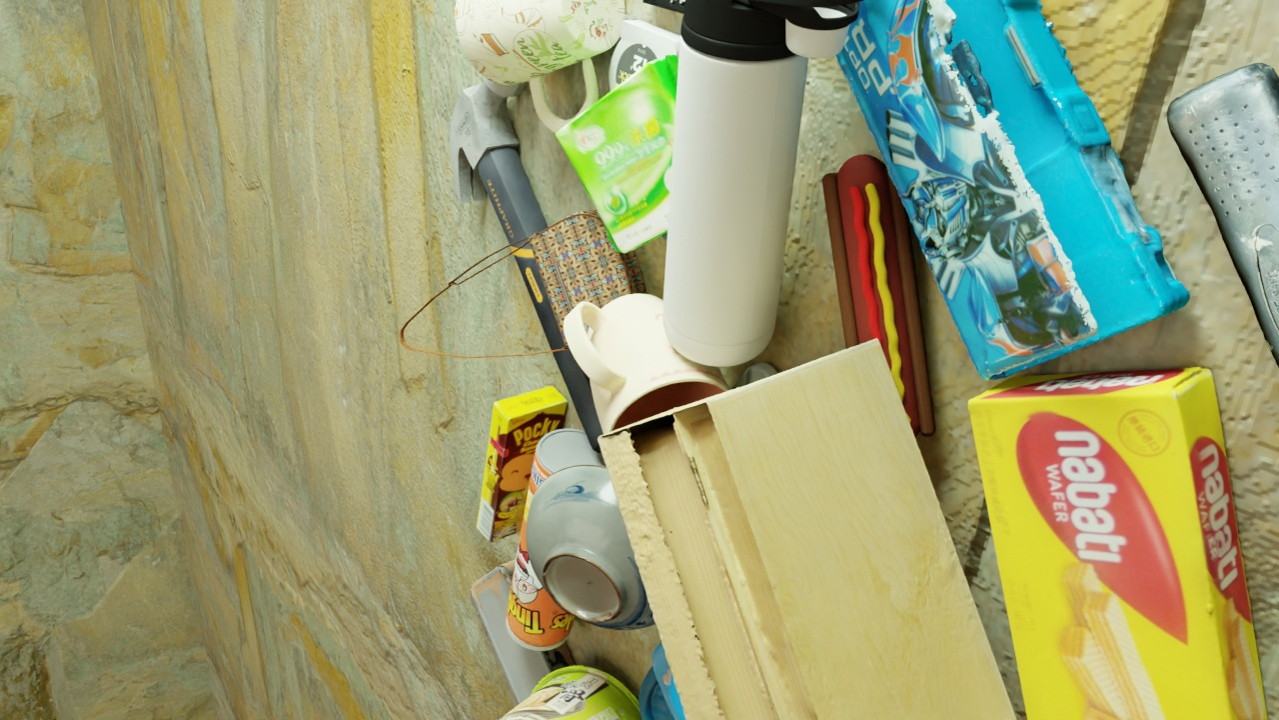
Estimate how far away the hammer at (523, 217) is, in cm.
73.1
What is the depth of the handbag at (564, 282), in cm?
68.4
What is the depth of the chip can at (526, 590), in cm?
79.0
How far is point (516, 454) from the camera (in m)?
0.797
